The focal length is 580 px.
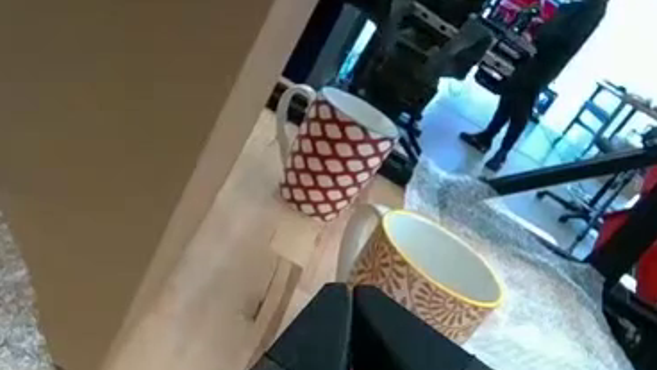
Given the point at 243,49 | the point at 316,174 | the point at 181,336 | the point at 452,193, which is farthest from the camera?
the point at 452,193

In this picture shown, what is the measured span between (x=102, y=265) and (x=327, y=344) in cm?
18.0

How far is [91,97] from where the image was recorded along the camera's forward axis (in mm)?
205

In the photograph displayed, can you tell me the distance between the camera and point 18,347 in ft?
0.704

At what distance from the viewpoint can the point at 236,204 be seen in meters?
0.473

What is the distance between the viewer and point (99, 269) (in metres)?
0.232

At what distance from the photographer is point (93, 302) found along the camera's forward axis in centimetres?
23.8

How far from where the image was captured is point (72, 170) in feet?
0.709

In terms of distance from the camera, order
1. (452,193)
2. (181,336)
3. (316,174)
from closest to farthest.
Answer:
(181,336) < (316,174) < (452,193)

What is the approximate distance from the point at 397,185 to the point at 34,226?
0.559m

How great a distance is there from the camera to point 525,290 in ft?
2.143

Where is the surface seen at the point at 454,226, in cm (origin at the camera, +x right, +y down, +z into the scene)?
(15.1, 5.0, 70.5)

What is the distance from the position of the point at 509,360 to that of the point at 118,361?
0.310 meters

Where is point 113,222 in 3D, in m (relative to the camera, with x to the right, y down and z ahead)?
(-0.085, 0.015, 0.223)

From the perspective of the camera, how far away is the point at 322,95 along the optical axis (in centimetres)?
51.3

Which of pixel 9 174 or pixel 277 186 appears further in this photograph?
pixel 277 186

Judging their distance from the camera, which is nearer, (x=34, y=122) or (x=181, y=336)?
(x=34, y=122)

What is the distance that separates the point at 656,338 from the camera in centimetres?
80.7

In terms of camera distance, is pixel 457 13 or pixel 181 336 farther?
pixel 457 13

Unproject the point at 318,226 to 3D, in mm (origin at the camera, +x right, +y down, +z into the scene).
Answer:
(-9, 37, 519)

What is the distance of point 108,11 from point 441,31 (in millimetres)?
390

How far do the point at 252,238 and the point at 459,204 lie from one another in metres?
0.414

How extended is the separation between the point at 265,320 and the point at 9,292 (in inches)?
6.85
